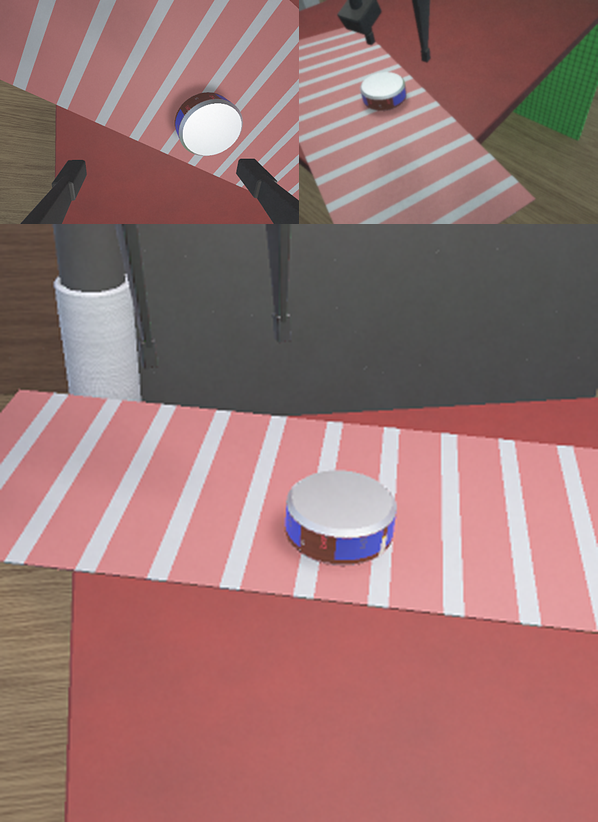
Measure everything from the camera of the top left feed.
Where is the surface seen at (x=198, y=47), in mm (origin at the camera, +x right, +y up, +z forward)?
(61, 79, 221)

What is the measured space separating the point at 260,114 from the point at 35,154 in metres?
1.164

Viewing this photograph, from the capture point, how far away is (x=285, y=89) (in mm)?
253

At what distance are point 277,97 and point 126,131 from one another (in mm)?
223

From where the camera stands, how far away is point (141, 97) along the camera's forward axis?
24.1cm

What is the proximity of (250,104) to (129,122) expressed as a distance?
175 mm

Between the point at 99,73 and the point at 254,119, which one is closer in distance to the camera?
the point at 99,73

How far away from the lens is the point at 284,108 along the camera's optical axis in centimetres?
26.6

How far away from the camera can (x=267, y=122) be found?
10.79 inches

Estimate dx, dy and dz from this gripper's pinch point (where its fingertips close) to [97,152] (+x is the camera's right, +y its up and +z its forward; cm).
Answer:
(-8.6, -3.0, 17.1)

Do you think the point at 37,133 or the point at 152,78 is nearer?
the point at 152,78

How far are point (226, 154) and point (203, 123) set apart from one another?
4.17 inches

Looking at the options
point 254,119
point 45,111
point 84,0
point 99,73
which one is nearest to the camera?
point 84,0

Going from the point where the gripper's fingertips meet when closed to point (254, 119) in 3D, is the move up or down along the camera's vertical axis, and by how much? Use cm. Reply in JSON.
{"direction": "up", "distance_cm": 2.1}

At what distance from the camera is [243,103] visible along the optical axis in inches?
10.11

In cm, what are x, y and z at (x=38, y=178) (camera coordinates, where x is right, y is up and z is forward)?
(-69.5, -41.4, 112.0)

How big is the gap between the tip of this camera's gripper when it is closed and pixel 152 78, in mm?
149

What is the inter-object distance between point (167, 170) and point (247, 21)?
0.239 metres

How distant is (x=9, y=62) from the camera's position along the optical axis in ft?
0.692

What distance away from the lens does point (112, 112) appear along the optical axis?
247 millimetres

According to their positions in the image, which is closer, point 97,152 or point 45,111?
point 97,152

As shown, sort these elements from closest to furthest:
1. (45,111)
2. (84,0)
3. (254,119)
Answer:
(84,0), (254,119), (45,111)

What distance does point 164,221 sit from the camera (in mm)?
353

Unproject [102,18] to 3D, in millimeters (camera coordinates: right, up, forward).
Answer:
(-52, 104, 200)

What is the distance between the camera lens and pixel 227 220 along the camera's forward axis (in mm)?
368

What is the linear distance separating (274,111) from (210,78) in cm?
11.9
